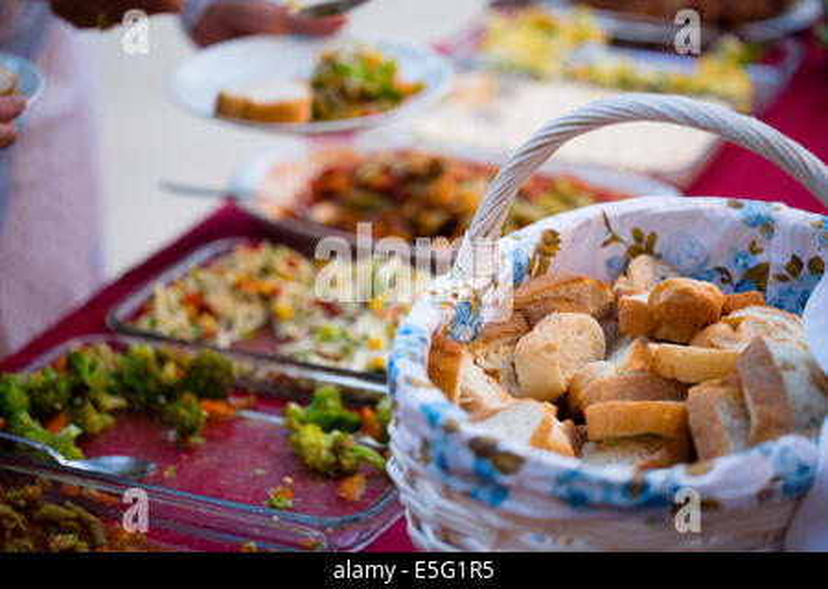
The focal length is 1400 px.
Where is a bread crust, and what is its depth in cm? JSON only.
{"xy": [635, 418], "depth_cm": 73.1}
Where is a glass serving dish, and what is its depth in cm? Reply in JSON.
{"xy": [247, 346], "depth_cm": 110.0}
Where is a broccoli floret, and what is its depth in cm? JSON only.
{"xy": [332, 451], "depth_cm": 92.4}
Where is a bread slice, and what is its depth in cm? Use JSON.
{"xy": [753, 328], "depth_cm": 77.7}
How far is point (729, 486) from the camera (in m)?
0.664
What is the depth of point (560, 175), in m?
1.341
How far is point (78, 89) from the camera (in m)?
1.402
